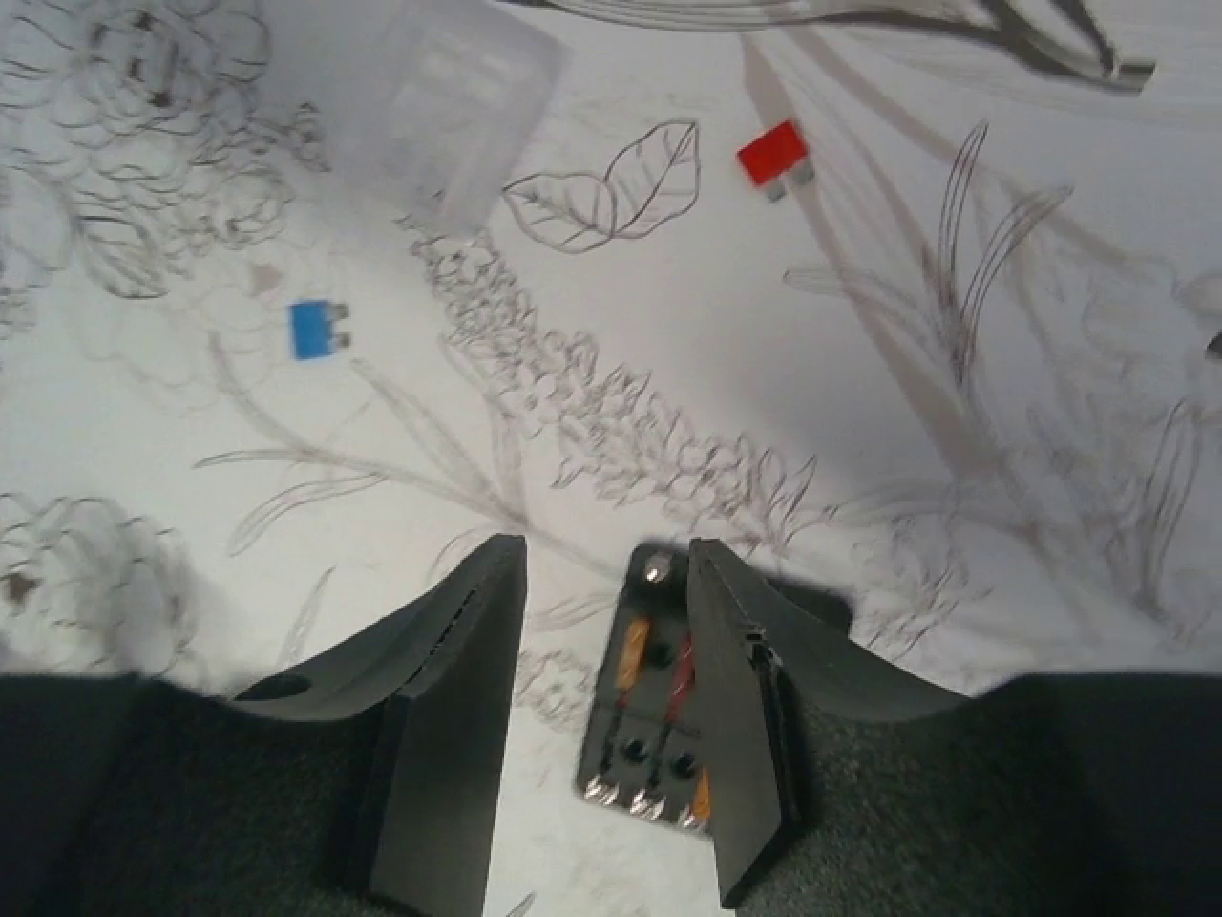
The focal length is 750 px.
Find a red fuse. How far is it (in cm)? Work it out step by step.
Position in the image: (778, 153)
Edges: (752, 178), (806, 145)
Span in the image = sqrt((806 - 752)^2 + (178 - 145)^2) = 63 px
Actual span ≈ 1.9 cm
Distance = focal length * actual span / span in the image = 750 * 1.9 / 63 = 22.6 cm
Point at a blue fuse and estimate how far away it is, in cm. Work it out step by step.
Position in the image: (312, 319)
Edges: (318, 301), (322, 357)
Span in the image = sqrt((322 - 318)^2 + (357 - 301)^2) = 56 px
Actual span ≈ 1.9 cm
Distance = focal length * actual span / span in the image = 750 * 1.9 / 56 = 25.4 cm
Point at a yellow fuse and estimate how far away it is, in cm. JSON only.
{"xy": [638, 631], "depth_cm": 21.4}
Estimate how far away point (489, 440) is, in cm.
24.9
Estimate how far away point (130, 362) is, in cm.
27.2
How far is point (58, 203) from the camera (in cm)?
27.5
